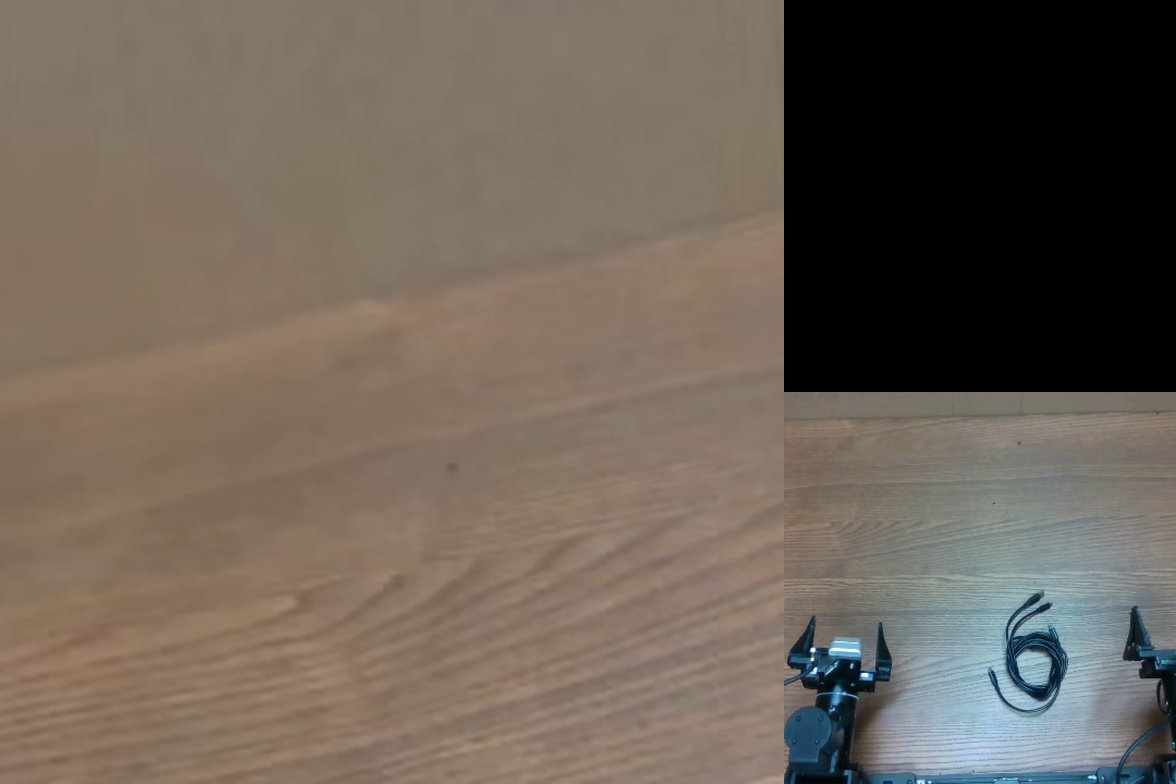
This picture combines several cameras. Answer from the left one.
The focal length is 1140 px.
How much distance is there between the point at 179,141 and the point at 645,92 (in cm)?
24.4

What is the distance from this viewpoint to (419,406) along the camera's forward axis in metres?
0.515

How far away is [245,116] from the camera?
59.9 centimetres

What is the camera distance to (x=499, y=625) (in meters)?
0.370

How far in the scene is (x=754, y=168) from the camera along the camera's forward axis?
1.959 feet

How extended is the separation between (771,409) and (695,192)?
204mm

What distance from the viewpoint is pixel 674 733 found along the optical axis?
310 millimetres

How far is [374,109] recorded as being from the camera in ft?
1.950

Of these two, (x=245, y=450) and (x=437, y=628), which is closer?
(x=437, y=628)

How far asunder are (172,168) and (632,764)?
0.420m

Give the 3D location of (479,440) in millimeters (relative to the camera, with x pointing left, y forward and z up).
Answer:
(-37, 473, -21)

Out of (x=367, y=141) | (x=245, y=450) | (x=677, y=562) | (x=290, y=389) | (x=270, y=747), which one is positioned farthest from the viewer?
(x=367, y=141)

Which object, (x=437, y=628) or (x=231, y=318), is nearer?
(x=437, y=628)

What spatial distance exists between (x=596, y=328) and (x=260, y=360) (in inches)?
7.08

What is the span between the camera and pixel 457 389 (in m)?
0.518

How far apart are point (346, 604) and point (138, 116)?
1.038 ft

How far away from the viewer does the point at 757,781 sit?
0.944ft

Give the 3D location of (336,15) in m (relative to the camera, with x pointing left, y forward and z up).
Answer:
(0.026, 0.574, 0.187)

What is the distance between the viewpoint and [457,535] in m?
0.419

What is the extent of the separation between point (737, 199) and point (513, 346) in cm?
16.6

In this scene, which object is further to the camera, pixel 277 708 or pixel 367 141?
pixel 367 141

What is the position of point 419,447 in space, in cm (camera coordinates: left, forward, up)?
(-1.3, 48.3, -2.4)

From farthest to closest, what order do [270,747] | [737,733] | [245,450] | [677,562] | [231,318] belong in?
[231,318] → [245,450] → [677,562] → [270,747] → [737,733]
